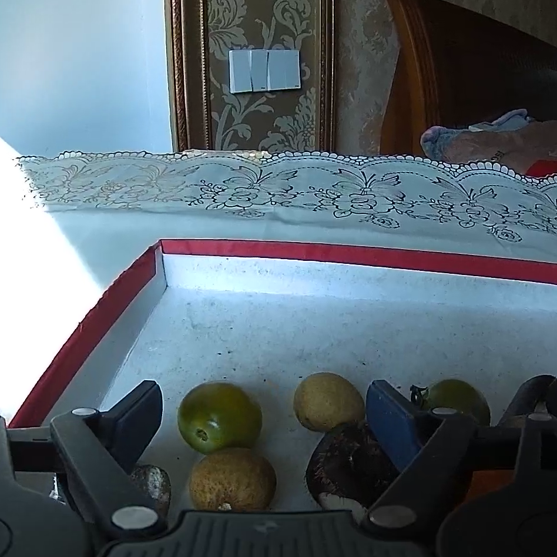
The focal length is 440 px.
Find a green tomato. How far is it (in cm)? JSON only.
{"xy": [218, 416], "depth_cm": 15.9}
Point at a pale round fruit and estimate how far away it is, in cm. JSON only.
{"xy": [328, 400], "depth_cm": 17.7}
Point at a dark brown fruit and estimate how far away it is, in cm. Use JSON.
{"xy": [349, 470], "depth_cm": 14.2}
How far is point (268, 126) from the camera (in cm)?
89.2
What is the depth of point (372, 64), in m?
1.044
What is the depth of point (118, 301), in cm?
22.8
